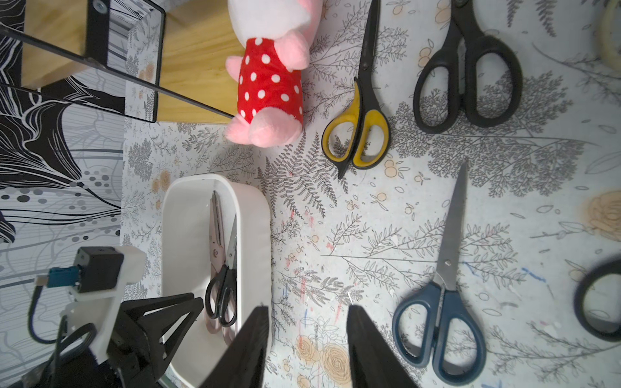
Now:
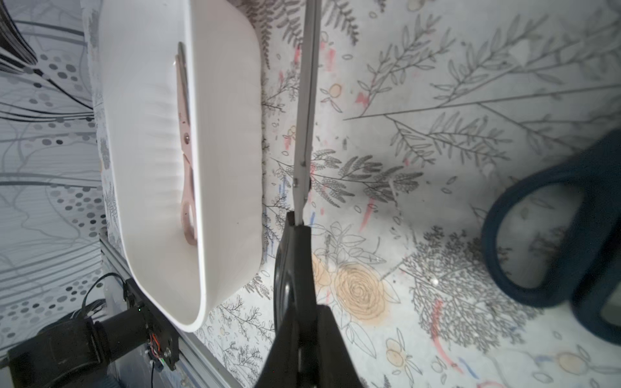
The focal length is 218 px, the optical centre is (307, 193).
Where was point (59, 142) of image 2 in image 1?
[85, 237]
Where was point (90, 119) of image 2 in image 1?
[113, 215]
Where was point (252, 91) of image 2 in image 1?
[266, 235]
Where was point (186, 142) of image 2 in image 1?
[215, 255]
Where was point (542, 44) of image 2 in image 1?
[401, 238]
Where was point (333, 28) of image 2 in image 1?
[312, 206]
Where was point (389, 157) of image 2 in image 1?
[346, 279]
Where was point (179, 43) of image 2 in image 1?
[214, 192]
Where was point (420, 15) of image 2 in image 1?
[353, 212]
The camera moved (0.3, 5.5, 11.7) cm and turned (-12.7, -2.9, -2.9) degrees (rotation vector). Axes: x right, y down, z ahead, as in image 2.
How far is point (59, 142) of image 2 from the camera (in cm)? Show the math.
Same point in image 1: (85, 237)
Lens distortion: small
Without the rotation = (85, 237) rotated by (12.7, 2.9, 2.9) degrees = (109, 177)
Shift in x = 109 - 59 = 50 px
Pixels from centre = 109 - 307 = -198 px
Depth = (focal length * move right - pixels from centre * move ahead) / shift = (218 * 0.3 - (-198) * 11.7) / 50 = (65.4 - (-2316.6)) / 50 = 2382 / 50 = 47.6 cm
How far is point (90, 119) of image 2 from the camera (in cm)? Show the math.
Same point in image 1: (113, 215)
Lens distortion: small
Without the rotation = (113, 215) rotated by (12.7, 2.9, 2.9) degrees = (131, 157)
Shift in x = 131 - 90 = 41 px
Pixels from centre = 131 - 307 = -176 px
Depth = (focal length * move right - pixels from centre * move ahead) / shift = (218 * 0.3 - (-176) * 11.7) / 41 = (65.4 - (-2059.2)) / 41 = 2124.6 / 41 = 51.8 cm
